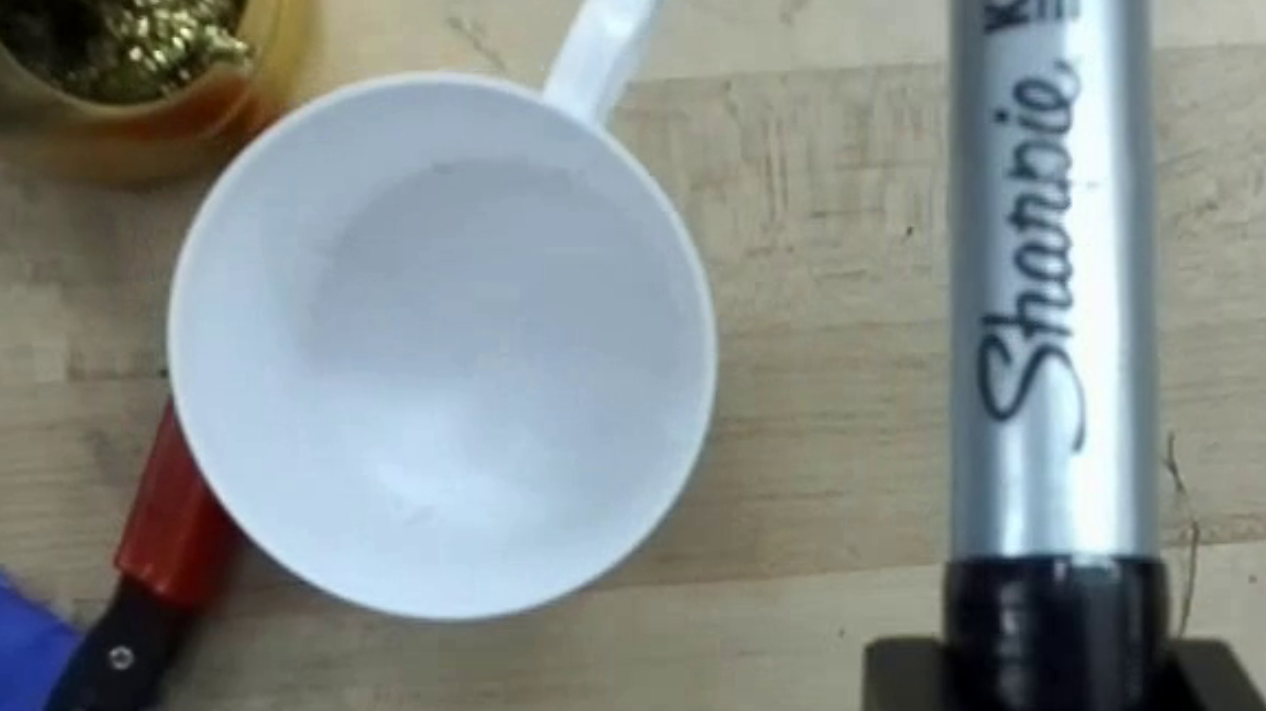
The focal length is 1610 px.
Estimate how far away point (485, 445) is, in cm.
28.8
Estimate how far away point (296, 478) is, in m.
0.251
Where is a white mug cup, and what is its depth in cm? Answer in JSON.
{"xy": [437, 298], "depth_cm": 28.5}
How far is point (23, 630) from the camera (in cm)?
29.8
